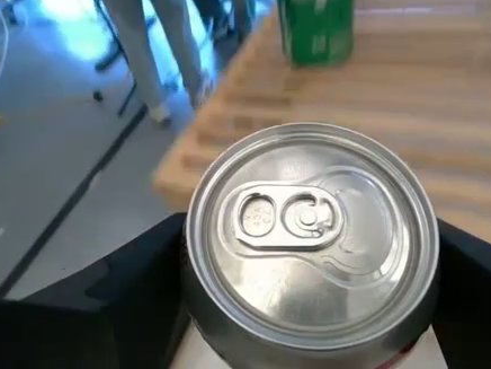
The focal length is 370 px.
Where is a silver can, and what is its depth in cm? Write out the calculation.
Pixel: (309, 277)
Opposite edges: (187, 245), (438, 245)
Size in the image = 438 − 187 = 251 px
Real size ≈ 5.4 cm
Distance from the camera = focal length × real size ÷ size in the image = 370 × 5.4 ÷ 251 = 8.0 cm
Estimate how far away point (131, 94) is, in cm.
227.8
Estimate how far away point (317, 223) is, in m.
0.079
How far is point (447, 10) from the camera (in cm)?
34.8
